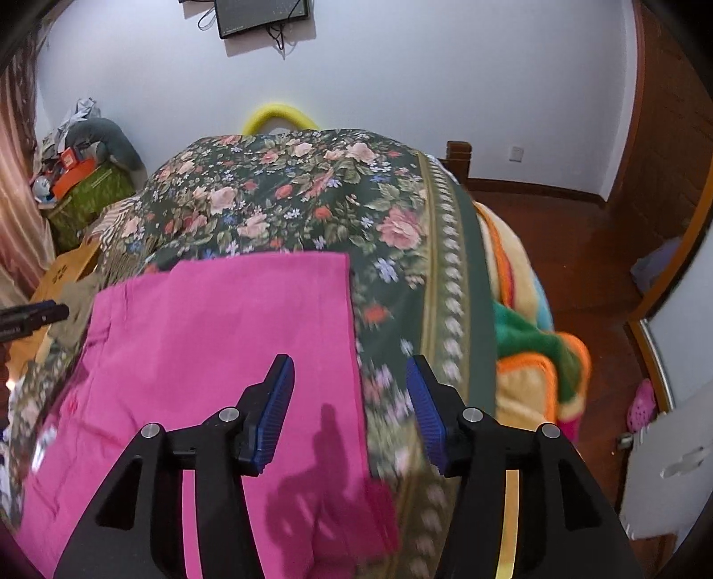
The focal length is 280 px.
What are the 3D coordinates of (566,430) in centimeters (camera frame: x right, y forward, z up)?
(19.8, 16.8, -12.4)

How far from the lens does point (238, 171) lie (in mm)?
467

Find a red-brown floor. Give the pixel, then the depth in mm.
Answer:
(579, 250), 1041 mm

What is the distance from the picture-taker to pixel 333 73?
0.932m

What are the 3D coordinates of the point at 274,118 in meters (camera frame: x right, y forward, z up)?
(-0.354, 1.073, 0.836)

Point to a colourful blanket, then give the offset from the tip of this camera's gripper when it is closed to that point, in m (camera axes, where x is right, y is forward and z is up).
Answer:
(535,339), offset (0.158, 0.064, -0.001)

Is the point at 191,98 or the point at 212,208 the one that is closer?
the point at 212,208

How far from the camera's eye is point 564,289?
36.02 inches

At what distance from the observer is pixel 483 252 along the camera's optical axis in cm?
25.1

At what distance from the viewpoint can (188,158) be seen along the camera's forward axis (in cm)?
49.6

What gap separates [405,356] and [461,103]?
4.489 feet

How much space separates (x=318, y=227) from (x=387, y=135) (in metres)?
1.188

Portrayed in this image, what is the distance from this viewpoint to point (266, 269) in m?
0.226

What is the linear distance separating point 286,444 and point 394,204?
0.268 metres

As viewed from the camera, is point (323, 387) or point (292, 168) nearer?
point (323, 387)

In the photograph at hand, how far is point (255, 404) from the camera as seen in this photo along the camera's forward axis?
8.1 cm

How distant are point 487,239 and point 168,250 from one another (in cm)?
35.2

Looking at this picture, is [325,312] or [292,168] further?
[292,168]

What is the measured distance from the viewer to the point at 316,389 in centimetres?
18.0
